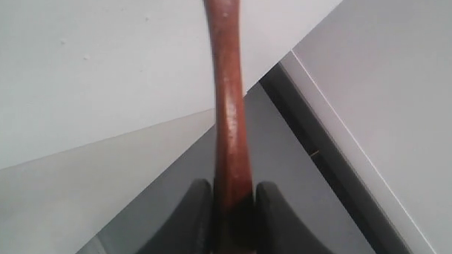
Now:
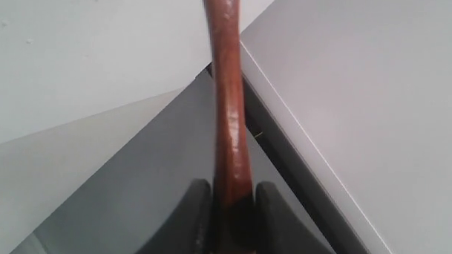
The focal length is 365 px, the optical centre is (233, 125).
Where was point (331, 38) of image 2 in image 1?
[392, 52]
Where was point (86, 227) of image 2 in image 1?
[142, 235]
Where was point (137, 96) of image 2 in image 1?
[189, 110]
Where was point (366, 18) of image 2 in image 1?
[431, 31]
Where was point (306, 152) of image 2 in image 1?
[364, 172]
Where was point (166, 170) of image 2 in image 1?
hidden
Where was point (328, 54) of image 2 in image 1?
[389, 69]
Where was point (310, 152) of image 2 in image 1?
[368, 172]
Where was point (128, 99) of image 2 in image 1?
[180, 113]
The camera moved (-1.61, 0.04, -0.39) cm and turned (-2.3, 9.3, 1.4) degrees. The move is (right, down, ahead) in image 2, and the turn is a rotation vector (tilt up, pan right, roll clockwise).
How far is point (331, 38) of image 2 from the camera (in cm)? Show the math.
In image 1: (392, 52)
Lens distortion: small
Without the rotation = (392, 52) rotated by (2.3, -9.3, -1.4) degrees = (325, 38)
Shift in x = 325 - 331 = -6 px, too small to triangulate
Depth ≈ 84.0 cm
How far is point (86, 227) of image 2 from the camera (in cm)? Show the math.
In image 1: (142, 235)
Lens distortion: small
Without the rotation = (142, 235) rotated by (2.3, -9.3, -1.4) degrees = (80, 228)
Shift in x = 80 - 86 = -6 px, too small to triangulate
Depth ≈ 107.6 cm
